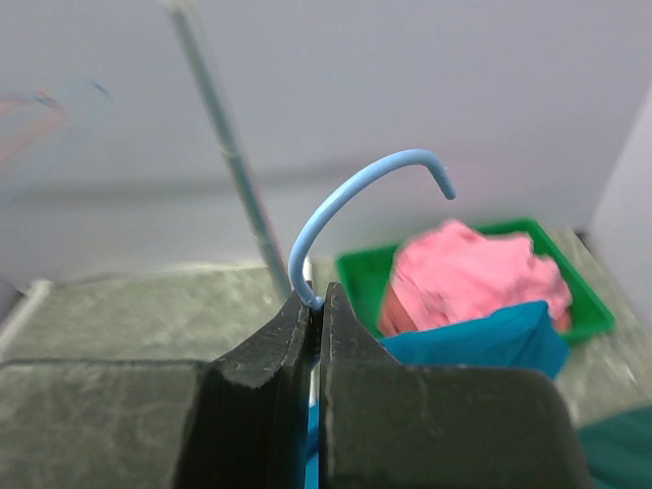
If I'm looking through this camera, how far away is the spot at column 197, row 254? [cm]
82.2
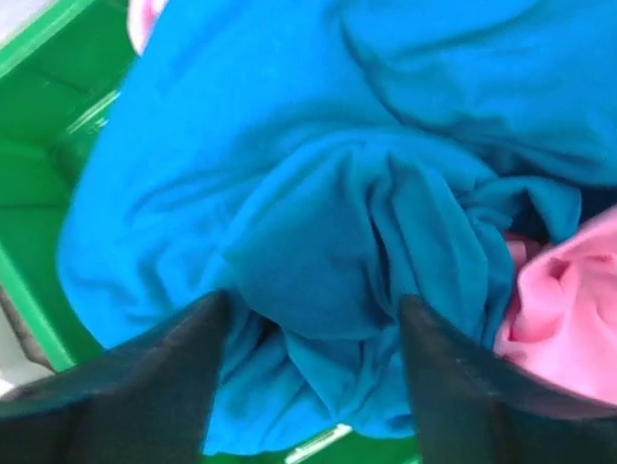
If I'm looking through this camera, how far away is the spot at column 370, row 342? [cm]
15.4
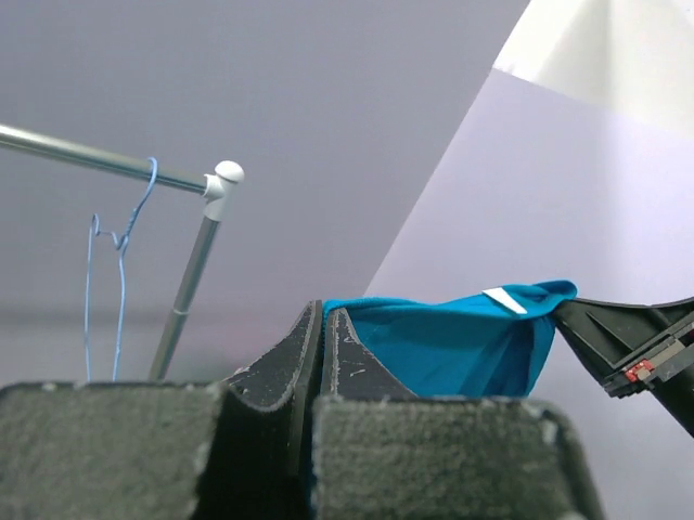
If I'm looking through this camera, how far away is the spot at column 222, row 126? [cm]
64.5
